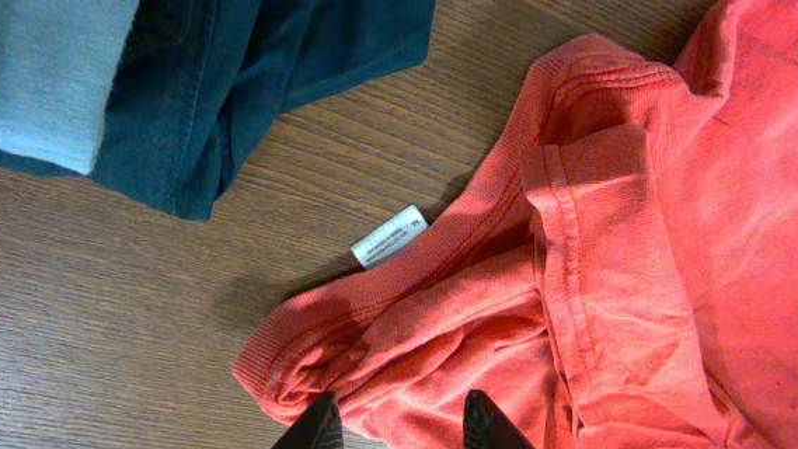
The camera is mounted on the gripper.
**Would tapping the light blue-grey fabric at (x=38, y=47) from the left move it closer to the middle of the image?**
Yes

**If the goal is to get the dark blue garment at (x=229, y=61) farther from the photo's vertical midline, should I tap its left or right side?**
Right

